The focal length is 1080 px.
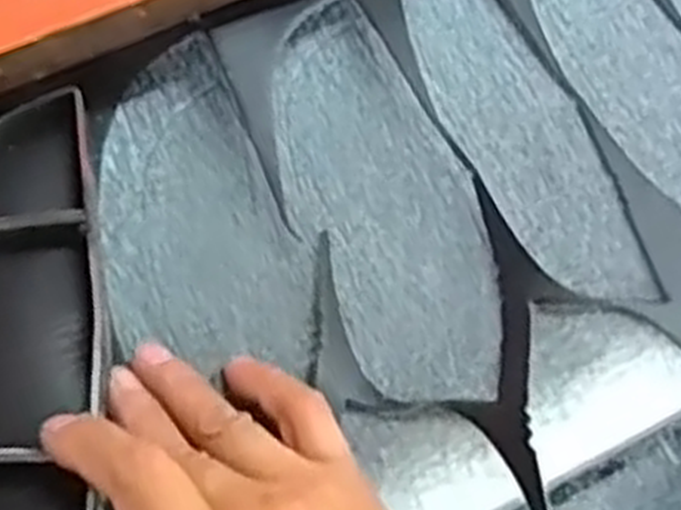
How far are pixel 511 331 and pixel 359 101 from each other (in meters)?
0.116

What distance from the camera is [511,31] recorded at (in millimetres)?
467

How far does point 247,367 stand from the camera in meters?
0.391

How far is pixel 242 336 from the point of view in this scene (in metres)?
0.408

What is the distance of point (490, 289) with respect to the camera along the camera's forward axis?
420 mm

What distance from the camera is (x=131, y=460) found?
0.326m

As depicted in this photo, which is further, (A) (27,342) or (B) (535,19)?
(B) (535,19)

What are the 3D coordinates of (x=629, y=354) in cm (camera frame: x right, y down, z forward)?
(11.0, 3.7, 41.7)

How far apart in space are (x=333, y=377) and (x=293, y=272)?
0.145 ft

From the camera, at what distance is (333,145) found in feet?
1.449

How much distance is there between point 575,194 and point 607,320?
0.180 feet

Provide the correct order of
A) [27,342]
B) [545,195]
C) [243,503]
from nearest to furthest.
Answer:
[243,503] < [27,342] < [545,195]

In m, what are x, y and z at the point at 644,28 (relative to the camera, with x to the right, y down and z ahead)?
(0.135, -0.101, 0.473)

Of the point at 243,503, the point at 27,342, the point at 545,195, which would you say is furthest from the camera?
the point at 545,195

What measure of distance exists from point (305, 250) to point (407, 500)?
10.0cm

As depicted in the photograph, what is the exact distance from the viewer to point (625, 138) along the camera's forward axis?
1.479 feet

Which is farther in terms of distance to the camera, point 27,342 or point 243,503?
point 27,342

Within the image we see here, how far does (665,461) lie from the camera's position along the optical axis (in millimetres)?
434

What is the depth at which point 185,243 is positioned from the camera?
421mm

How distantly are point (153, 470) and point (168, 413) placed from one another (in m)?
0.051

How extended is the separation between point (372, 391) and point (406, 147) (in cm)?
10.5

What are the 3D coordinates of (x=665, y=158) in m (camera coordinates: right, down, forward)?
(0.135, -0.040, 0.448)
